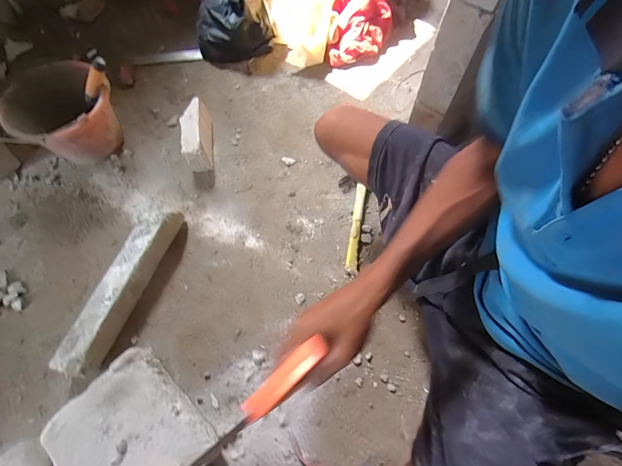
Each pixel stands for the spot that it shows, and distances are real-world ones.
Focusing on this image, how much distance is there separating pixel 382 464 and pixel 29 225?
3.245ft

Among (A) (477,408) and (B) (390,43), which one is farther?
(B) (390,43)

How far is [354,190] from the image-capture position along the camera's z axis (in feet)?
2.787

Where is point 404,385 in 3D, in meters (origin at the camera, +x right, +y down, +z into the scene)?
(0.186, 0.304, 0.657)

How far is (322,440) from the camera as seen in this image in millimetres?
622

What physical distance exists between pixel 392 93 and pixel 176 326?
0.872 m

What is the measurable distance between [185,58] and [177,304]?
82.7 centimetres

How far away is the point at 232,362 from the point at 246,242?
10.75 inches

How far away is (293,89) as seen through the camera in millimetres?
1010

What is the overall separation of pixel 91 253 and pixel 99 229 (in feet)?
0.211

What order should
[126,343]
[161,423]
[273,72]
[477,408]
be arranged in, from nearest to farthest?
[477,408]
[161,423]
[126,343]
[273,72]

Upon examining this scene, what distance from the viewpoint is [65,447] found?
22.01 inches

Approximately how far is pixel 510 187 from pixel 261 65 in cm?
98.7

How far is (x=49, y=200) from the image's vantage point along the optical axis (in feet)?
2.896

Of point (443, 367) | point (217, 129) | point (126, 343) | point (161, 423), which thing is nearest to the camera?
point (443, 367)

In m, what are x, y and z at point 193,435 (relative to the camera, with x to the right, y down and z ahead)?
(-0.205, 0.354, 0.573)

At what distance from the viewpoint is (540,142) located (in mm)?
228

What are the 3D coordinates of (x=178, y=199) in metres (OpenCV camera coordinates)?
(-0.348, -0.088, 0.865)

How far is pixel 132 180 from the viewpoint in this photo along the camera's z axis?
88.8 cm

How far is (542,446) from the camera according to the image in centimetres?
36.2

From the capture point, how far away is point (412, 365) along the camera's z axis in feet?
2.208

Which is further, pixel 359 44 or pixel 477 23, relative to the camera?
pixel 359 44

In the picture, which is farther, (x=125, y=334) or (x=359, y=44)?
(x=359, y=44)
